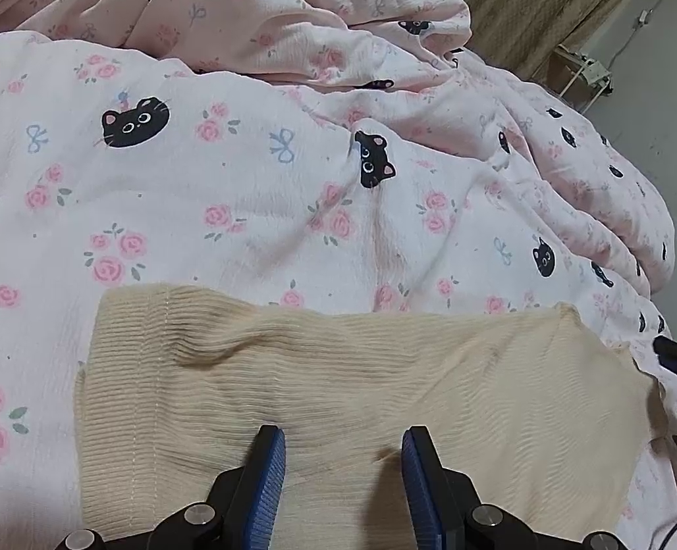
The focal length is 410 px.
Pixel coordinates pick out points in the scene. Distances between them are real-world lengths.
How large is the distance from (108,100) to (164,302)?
4.87 inches

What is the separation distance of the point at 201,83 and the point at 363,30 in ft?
0.485

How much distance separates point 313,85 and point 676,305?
147.6 centimetres

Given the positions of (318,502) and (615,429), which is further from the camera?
(615,429)

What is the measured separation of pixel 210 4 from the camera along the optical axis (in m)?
0.201

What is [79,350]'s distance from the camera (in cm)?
10.8

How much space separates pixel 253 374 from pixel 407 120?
0.224 meters

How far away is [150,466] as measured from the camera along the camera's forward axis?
0.291ft

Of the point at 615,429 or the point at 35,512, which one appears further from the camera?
the point at 615,429

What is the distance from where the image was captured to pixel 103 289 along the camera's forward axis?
12.8cm

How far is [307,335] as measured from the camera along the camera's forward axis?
136 mm

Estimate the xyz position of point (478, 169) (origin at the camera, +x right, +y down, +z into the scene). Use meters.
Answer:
(0.092, -0.072, 0.251)

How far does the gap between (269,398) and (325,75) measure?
220 mm

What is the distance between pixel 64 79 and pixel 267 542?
22.8cm

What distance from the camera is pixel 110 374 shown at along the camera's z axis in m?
0.096

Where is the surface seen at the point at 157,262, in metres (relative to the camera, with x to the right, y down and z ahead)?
(-0.070, -0.006, 0.147)

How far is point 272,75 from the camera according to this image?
0.252 m

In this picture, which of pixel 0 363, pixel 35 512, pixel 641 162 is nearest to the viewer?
pixel 35 512

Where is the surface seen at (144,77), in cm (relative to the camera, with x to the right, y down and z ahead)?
(-9.8, -10.6, 17.4)

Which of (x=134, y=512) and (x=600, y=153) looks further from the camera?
(x=600, y=153)

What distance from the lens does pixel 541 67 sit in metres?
1.683

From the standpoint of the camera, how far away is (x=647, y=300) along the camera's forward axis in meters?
0.499

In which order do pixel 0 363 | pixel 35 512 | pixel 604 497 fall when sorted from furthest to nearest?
pixel 604 497, pixel 0 363, pixel 35 512
